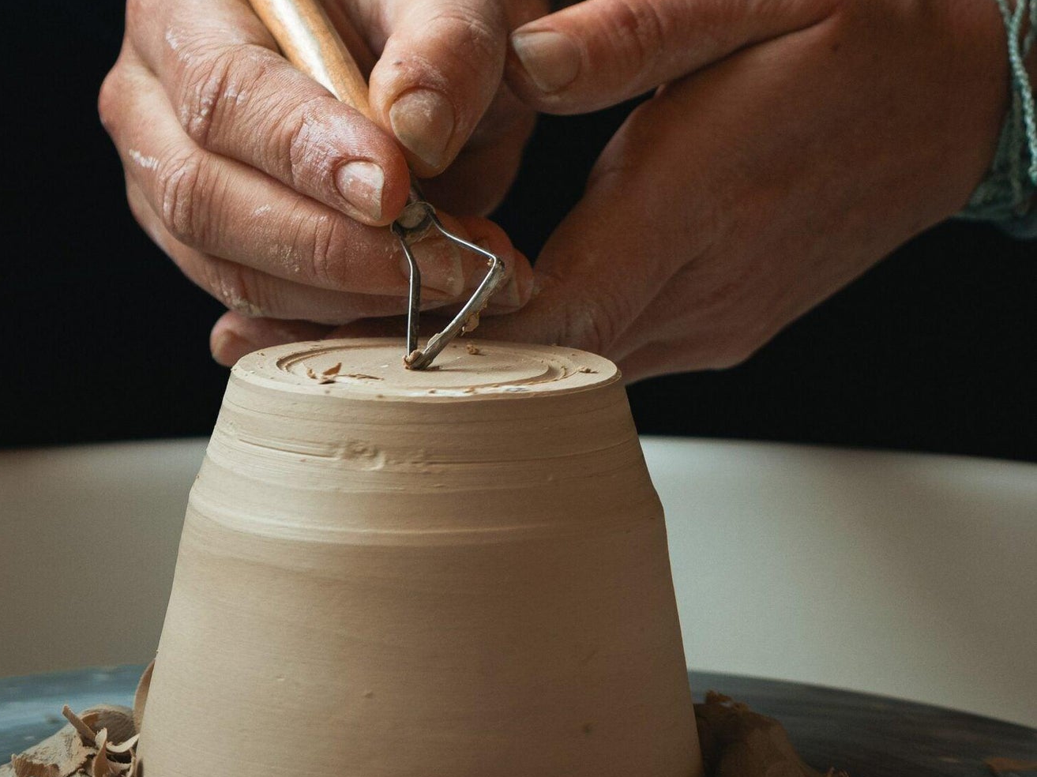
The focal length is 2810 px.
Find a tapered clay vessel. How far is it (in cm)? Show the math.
Location: (425, 601)
Edges: (185, 537), (681, 665)
Apparent size = √((681 - 185)² + (665 - 537)²) = 512 px
Real size ≈ 9.1 cm
Distance = focal length · real size / apparent size = 2810 · 9.1 / 512 = 49.9 cm
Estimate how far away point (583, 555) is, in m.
0.51
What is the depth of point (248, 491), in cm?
51.1
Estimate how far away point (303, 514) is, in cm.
50.2
